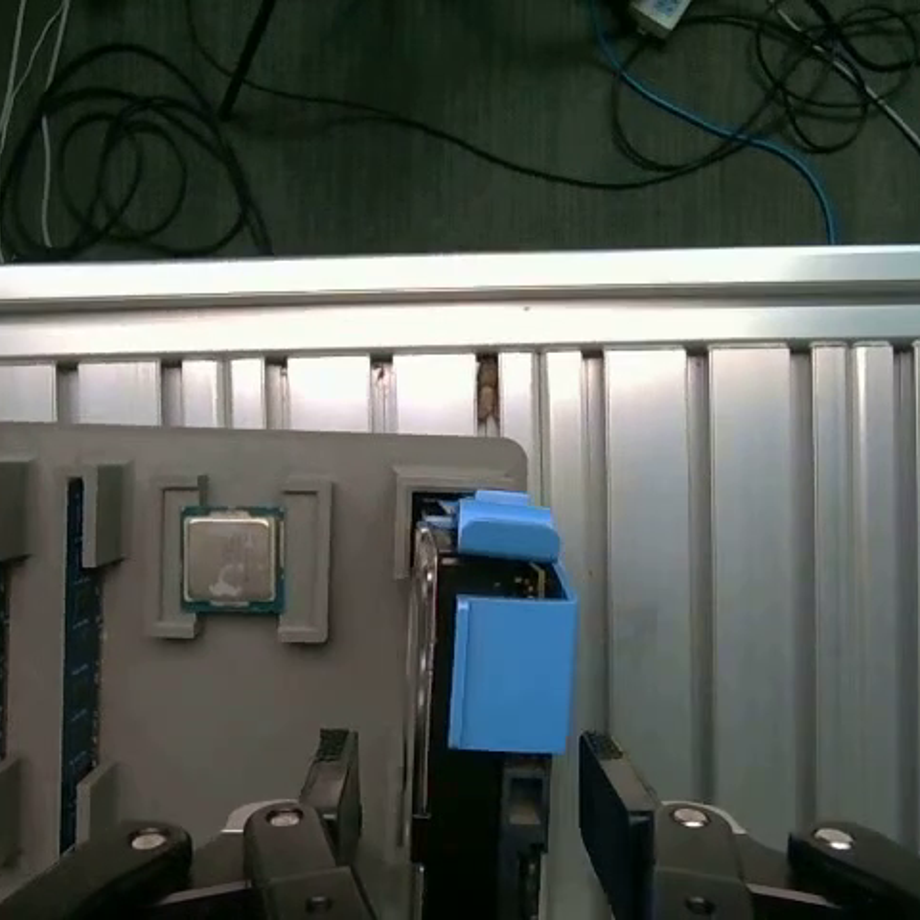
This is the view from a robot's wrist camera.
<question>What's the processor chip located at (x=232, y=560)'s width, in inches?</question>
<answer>The processor chip located at (x=232, y=560): about 1.4 inches.</answer>
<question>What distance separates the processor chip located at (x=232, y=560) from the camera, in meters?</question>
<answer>Close to 0.268 meters.</answer>
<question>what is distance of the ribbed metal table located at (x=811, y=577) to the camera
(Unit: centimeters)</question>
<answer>29.0 centimeters, roughly.</answer>
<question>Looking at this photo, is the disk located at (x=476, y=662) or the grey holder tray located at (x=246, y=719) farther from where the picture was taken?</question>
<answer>The grey holder tray, by depth.</answer>
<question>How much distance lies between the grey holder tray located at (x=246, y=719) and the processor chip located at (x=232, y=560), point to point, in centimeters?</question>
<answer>Roughly 6.2 centimeters.</answer>
